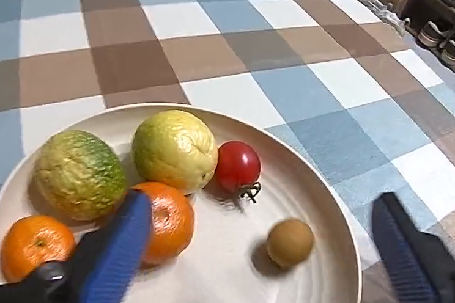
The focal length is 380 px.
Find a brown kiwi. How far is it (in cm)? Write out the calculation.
Location: (290, 242)
Edges: (267, 253), (312, 231)
Size in pixels = √((312 − 267)² + (253 − 231)²) = 50 px
Actual size ≈ 3.0 cm
Distance = focal length × actual size / size in pixels = 380 × 3.0 / 50 = 22.8 cm
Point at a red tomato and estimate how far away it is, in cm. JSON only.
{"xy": [238, 166], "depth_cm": 24.3}
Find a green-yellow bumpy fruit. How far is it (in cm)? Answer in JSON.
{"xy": [79, 175], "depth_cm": 18.5}
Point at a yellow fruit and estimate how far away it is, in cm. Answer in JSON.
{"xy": [175, 149], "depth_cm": 21.5}
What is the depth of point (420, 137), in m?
0.367
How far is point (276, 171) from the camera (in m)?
0.267
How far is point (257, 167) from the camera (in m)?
0.250
